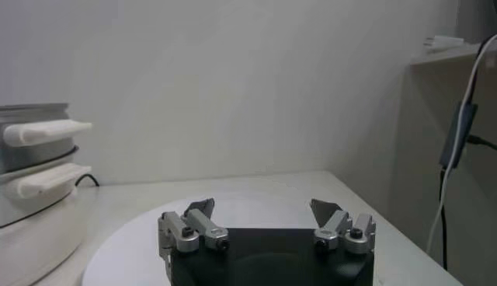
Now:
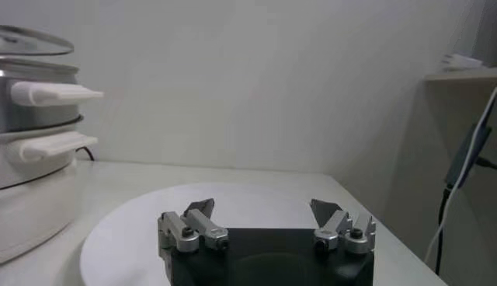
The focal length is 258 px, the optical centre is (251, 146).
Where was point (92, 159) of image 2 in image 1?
[97, 185]
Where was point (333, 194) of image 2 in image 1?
[333, 191]
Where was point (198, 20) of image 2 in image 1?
[180, 39]
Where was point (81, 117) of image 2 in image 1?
[76, 148]
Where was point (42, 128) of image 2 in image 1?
[37, 164]
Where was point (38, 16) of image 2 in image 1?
[31, 58]
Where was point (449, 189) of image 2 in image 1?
[444, 170]
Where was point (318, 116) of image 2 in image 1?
[309, 115]
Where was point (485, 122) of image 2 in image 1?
[470, 99]
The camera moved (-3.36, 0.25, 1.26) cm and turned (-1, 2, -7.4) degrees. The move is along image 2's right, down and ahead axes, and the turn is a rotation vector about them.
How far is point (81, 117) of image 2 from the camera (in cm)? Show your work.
Match in image 1: (76, 148)
Lens distortion: small
With the camera's turn undone = (76, 148) rotated by (1, -2, 7.4) degrees = (64, 120)
Disparity in x = 64 - 81 = -17 px
Pixels from centre = 64 - 251 = -187 px
Depth = (focal length * move right - pixels from centre * move ahead) / disparity = (258 * (-3.36) - (-187) * 1.26) / (-17) = (-866.88 - (-235.62)) / (-17) = -631.26 / (-17) = 37.1 cm
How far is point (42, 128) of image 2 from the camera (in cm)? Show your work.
Match in image 1: (37, 164)
Lens distortion: small
With the camera's turn undone = (37, 164) rotated by (1, -2, 7.4) degrees = (21, 131)
Disparity in x = 21 - 42 = -21 px
Pixels from centre = 21 - 251 = -230 px
Depth = (focal length * move right - pixels from centre * move ahead) / disparity = (258 * (-3.36) - (-230) * 1.26) / (-21) = (-866.88 - (-289.8)) / (-21) = -577.08 / (-21) = 27.5 cm
